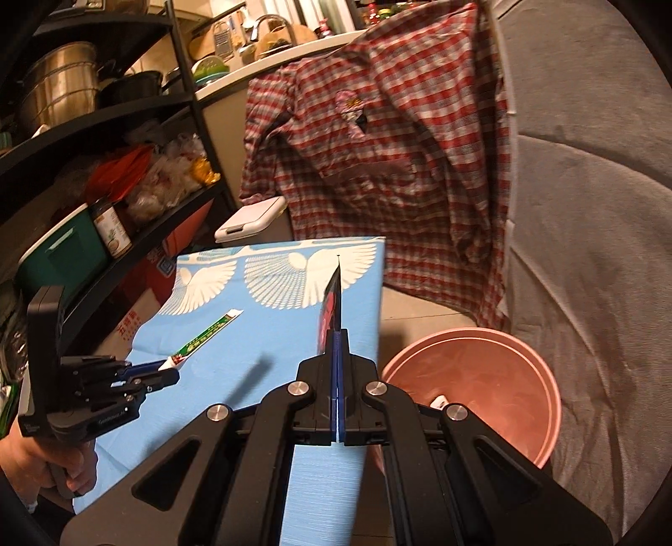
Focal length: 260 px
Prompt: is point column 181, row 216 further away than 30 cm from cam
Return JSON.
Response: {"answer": true}

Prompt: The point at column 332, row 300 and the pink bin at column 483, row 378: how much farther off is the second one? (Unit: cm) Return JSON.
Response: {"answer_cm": 19.4}

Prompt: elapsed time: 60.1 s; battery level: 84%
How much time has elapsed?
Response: The elapsed time is 60.1 s.

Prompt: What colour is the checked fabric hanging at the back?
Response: Mainly red and white, with dark checks.

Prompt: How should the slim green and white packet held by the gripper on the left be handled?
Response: Grip it gently near one end so that it doesn't bend or get crushed.

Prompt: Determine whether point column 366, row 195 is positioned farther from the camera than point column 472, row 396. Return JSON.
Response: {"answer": true}

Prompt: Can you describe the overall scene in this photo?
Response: A gripper reaches over a cloth-covered surface in what looks like a kitchen, with a second, hand-held gripper at the left. Dark shelves holding pots and bags stand on the left, and a round tub sits on the floor to the right. Checked fabric hangs below a counter at the back, with a large sheet of grey material beside it.

